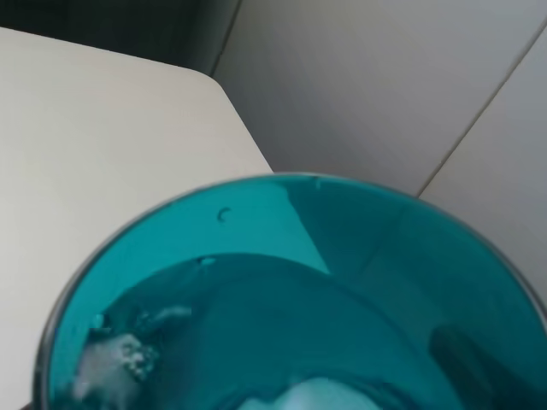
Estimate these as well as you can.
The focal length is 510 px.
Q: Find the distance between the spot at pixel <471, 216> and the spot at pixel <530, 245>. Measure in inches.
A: I'd say 2.0 inches.
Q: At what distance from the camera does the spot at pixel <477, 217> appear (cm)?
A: It's about 41.6 centimeters away.
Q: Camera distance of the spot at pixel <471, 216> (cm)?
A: Somewhere near 42.0 centimeters.
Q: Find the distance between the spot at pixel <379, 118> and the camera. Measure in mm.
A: Depth: 487 millimeters.
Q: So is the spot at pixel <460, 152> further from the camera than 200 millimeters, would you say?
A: yes
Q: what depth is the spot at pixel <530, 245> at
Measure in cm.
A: About 38.5 centimeters from the camera.
